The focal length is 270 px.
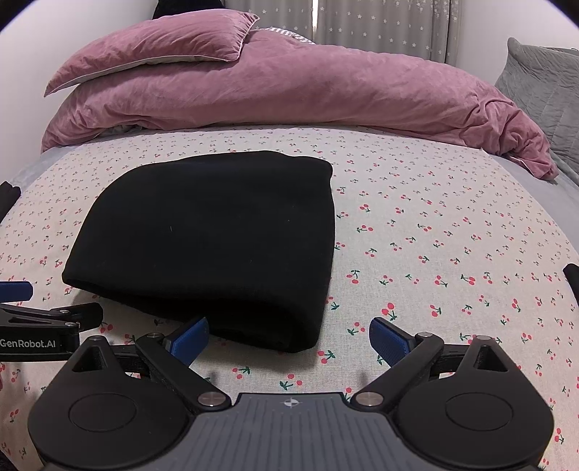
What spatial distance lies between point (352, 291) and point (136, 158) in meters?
0.47

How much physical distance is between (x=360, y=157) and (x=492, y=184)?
28.7 centimetres

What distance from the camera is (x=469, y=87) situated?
0.55 metres

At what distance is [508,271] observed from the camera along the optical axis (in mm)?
241

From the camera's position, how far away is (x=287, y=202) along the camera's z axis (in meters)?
0.25

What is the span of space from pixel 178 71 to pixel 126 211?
1.700 feet

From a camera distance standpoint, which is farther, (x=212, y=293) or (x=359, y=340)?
(x=359, y=340)

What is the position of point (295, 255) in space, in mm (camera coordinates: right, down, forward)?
(1, 1, 193)

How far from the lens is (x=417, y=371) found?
2.63 inches

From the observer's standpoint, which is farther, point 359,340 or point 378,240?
point 378,240

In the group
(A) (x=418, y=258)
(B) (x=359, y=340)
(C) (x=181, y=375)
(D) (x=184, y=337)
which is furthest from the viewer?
(A) (x=418, y=258)

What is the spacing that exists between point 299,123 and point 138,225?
1.606 feet

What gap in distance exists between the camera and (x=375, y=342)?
12.2 cm

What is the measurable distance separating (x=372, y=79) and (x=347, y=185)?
371mm

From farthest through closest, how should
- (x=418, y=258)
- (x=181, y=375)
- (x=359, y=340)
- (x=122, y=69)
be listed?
1. (x=122, y=69)
2. (x=418, y=258)
3. (x=359, y=340)
4. (x=181, y=375)

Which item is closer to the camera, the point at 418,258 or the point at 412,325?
the point at 412,325

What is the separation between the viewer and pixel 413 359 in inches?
2.87

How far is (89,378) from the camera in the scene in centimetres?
5.2

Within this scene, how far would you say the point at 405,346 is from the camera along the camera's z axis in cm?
9.5

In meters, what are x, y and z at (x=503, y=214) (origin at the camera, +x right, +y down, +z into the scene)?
(0.349, -0.067, 0.342)

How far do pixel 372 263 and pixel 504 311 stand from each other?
15.0 cm

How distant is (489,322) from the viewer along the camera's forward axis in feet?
0.62

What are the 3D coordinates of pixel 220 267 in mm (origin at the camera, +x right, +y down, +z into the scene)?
(-48, 9, 171)
